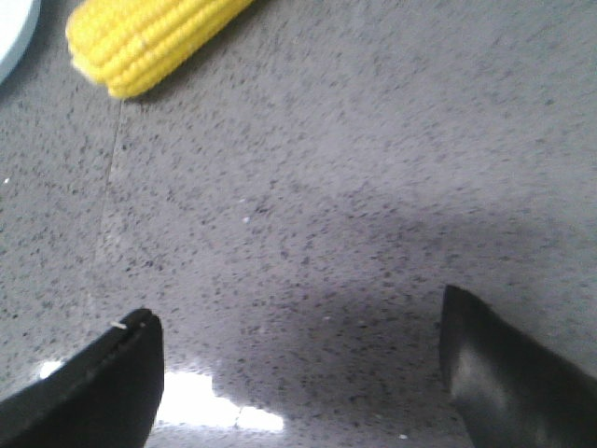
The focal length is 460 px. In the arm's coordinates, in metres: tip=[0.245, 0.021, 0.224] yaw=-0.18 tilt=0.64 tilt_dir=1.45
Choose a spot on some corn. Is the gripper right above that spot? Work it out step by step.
Corn: at (127, 44)
Spot straight below the gripper: (317, 343)
Error right in the image ≈ -0.086 m
Error up in the image ≈ 0.140 m
Image right, in the arm's axes = (cos(yaw), sin(yaw)) = (cos(-0.18), sin(-0.18)) = (0.984, -0.179)
Image up, in the arm's axes = (-sin(yaw), cos(yaw)) = (0.179, 0.984)
Move = error right · image right + error up · image up = -0.086 · (0.984, -0.179) + 0.140 · (0.179, 0.984) = (-0.060, 0.153) m
Target = tip + move = (0.245, 0.021) + (-0.060, 0.153) = (0.185, 0.174) m
Distance to move = √((-0.060)² + 0.153²) = 0.164 m
Lined up (within 0.02 m)? 0.164 ≥ 0.02, so no
